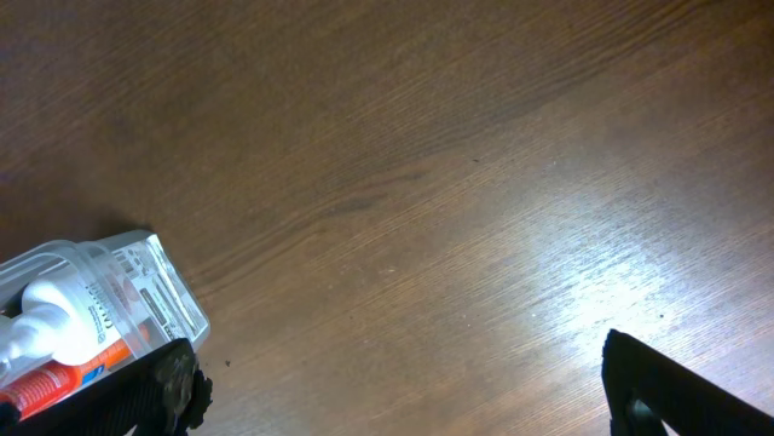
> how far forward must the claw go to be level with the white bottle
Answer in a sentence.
To be level with the white bottle, the gripper must still advance 12.0 cm.
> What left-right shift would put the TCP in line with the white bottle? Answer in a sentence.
The side-to-side move that centers the gripper on the white bottle is 20.2 cm left.
